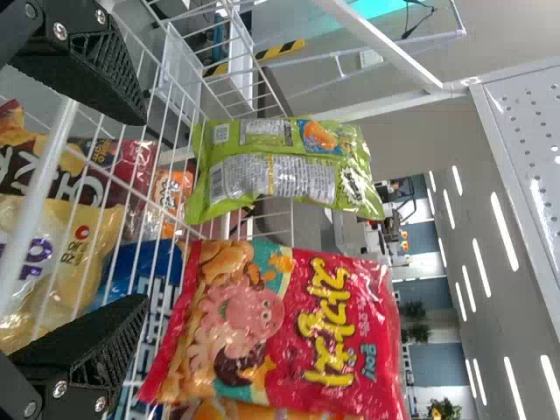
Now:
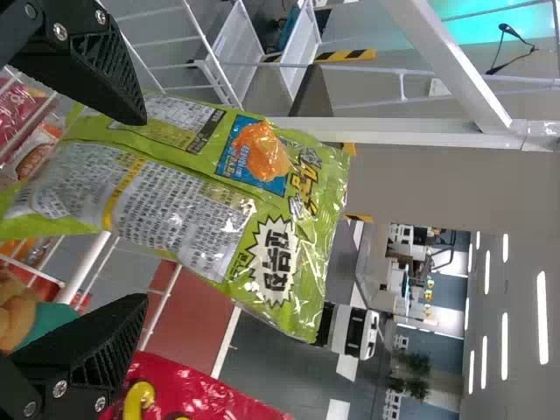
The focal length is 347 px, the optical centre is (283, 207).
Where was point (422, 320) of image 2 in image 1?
[406, 270]
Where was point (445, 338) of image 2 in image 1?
[430, 280]
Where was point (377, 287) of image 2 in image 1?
[359, 252]
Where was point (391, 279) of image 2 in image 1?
[369, 241]
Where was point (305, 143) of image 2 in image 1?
[334, 126]
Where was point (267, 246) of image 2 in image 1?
[346, 180]
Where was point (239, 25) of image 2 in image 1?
[176, 46]
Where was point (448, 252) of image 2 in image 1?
[410, 202]
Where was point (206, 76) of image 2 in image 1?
[163, 101]
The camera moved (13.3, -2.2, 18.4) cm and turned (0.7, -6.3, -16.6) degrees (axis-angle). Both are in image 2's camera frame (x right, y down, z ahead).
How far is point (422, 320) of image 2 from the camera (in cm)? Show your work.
Match in image 1: (406, 270)
Lens distortion: small
Without the rotation = (406, 270) rotated by (-0.7, 6.3, 16.6) degrees = (425, 317)
Shift in x = 425 - 422 = 3 px, too small to triangulate
Depth by eye ≈ 654.8 cm
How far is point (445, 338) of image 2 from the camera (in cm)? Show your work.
Match in image 1: (430, 280)
Lens distortion: small
Without the rotation = (430, 280) rotated by (-0.7, 6.3, 16.6) degrees = (448, 335)
Shift in x = 448 - 445 = 3 px, too small to triangulate
Depth by eye ≈ 633.1 cm
